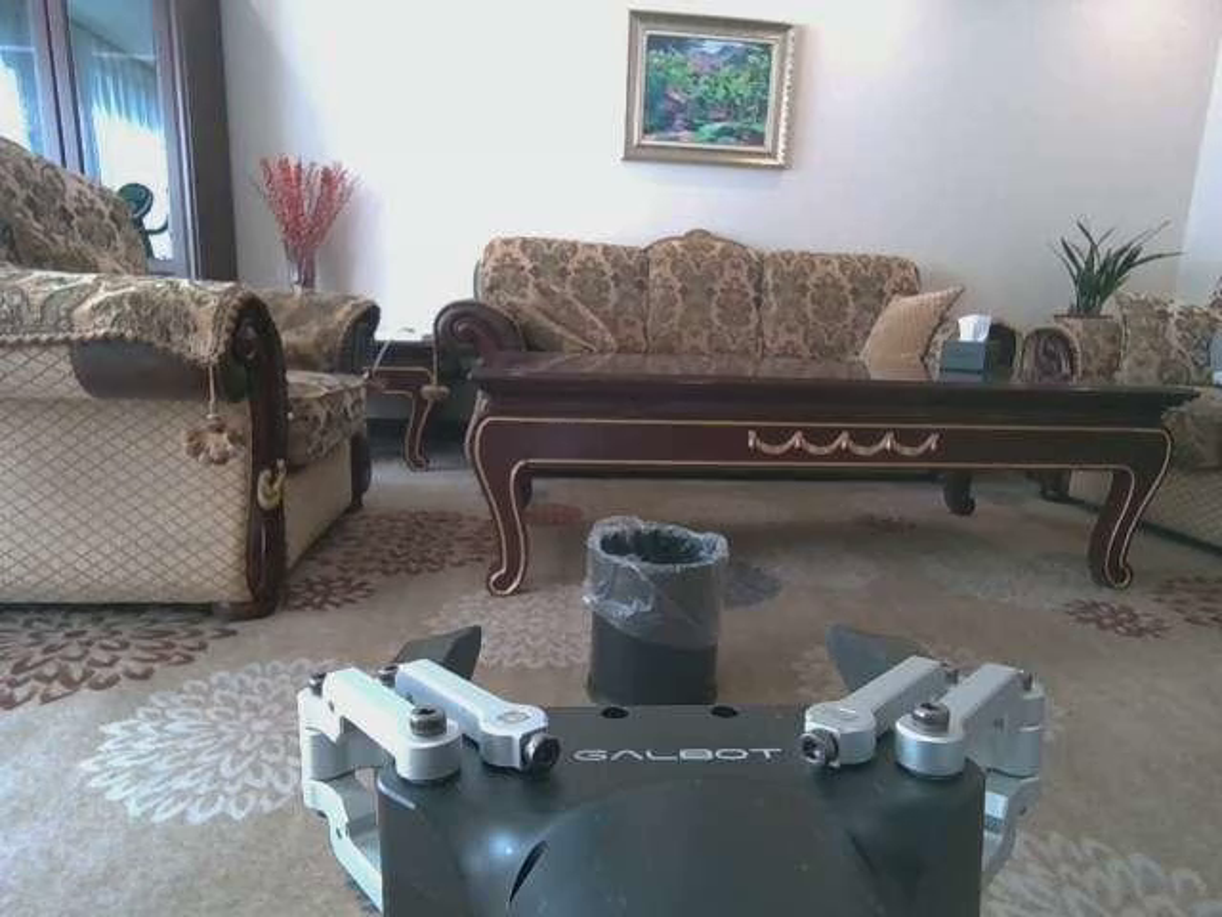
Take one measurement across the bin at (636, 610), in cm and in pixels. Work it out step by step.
Physical size: about 21.4 cm
Opposite edges: (589, 608), (720, 615)
Apparent size = sqrt((720 - 589)^2 + (615 - 608)^2) = 131 px
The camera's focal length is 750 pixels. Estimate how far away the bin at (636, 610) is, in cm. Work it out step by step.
Depth = focal length * physical size / apparent size = 750 * 21.4 / 131 = 122.5 cm
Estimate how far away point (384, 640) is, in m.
1.470
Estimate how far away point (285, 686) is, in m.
1.250
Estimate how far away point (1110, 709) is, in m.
1.288
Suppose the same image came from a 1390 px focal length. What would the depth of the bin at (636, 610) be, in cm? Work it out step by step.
Depth = focal length * physical size / apparent size = 1390 * 21.4 / 131 = 227.1 cm
